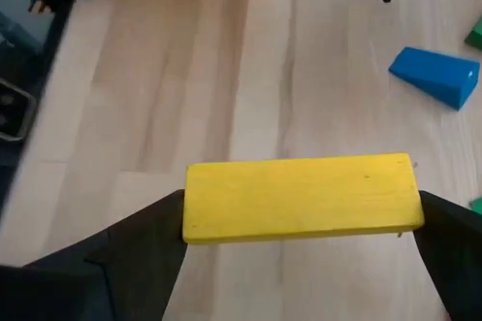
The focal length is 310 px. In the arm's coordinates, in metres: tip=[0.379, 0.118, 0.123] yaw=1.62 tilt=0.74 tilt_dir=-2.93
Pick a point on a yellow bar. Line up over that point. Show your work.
Yellow bar: at (346, 195)
Going straight down, the gripper lands at: (302, 200)
Gap right in the image ~ 0.014 m
Gap up in the image ~ -0.001 m
Image right, in the arm's axes = (cos(yaw), sin(yaw)) = (cos(1.62), sin(1.62)) = (-0.049, 0.999)
Image up, in the arm's axes = (-sin(yaw), cos(yaw)) = (-0.999, -0.049)
Move = gap right * image right + gap up * image up = 0.014 * (-0.049, 0.999) + (-0.001) * (-0.999, -0.049) = (0.000, 0.014) m
Goal = tip + move = (0.379, 0.118) + (0.000, 0.014) = (0.379, 0.132) m
Distance to move = sqrt(0.000**2 + 0.014**2) = 0.014 m
Already lined up (within 0.02 m)? 0.014 < 0.02, so yes
